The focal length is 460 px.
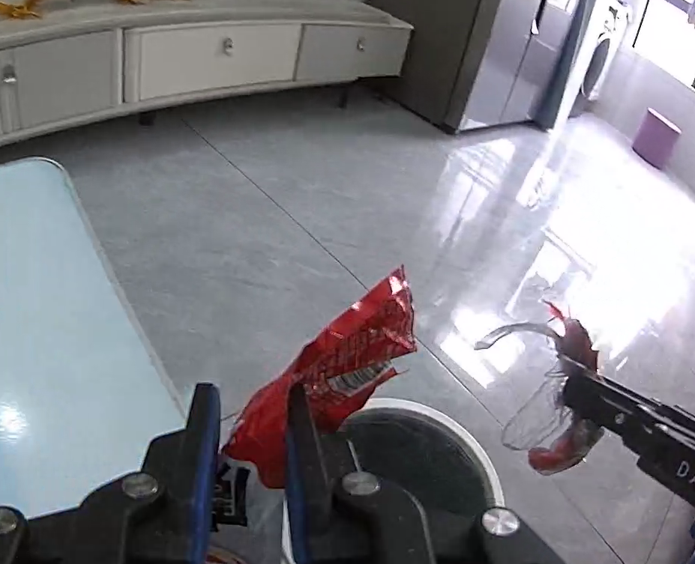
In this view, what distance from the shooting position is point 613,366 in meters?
1.09

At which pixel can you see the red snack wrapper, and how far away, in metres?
(332, 371), 0.110 metres

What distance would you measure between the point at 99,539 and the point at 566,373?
222 millimetres

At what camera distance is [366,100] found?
6.096 ft

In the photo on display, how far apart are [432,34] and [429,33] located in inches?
0.44

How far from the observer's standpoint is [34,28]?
0.78 metres

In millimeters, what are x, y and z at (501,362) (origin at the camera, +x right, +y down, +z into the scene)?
(349, 176, 979)

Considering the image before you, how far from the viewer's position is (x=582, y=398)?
203mm

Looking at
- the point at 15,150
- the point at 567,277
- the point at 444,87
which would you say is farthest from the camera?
the point at 444,87

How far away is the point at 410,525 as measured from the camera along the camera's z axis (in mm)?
68

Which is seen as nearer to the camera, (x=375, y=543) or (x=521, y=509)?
(x=375, y=543)

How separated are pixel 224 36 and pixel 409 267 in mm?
838

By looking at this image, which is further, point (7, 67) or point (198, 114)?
point (198, 114)

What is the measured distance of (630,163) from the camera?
104.14 inches

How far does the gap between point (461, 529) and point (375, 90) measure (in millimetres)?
2105

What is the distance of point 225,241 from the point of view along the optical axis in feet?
3.29

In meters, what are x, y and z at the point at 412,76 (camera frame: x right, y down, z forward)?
(0.307, -0.860, 1.807)

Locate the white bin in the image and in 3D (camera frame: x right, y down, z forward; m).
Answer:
(437, 424), at (0.106, 0.158, 0.497)

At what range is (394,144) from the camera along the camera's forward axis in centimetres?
161.8
